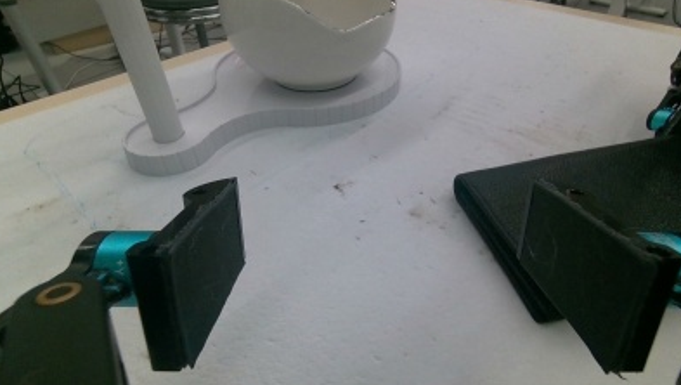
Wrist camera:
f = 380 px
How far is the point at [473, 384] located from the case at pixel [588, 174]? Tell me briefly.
~5.8 in

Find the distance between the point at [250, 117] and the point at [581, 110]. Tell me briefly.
That's roughly 10.8 in.

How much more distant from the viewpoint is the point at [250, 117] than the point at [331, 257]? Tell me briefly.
The point at [250, 117] is 3.5 in farther back.

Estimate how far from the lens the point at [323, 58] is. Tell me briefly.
Somewhere near 10.5 in.

